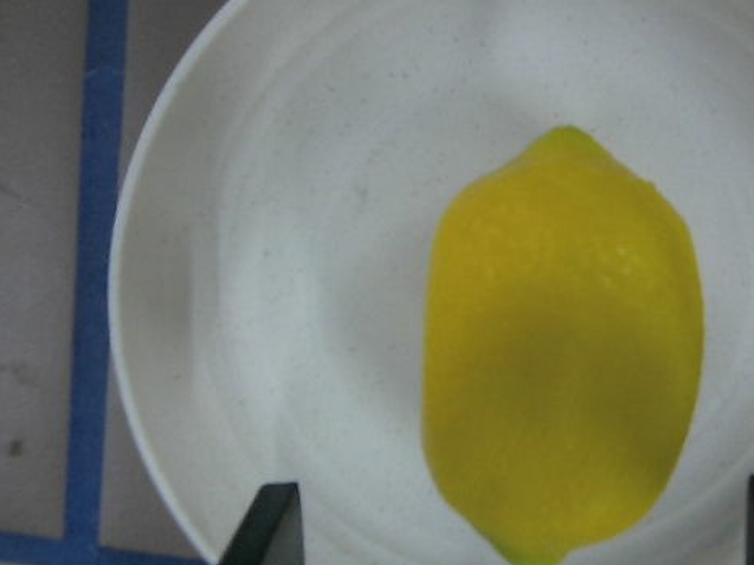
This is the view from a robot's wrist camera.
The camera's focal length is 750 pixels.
jaw alignment to the lemon at x=566, y=308 ... 7 millimeters to the right and 45 millimeters up
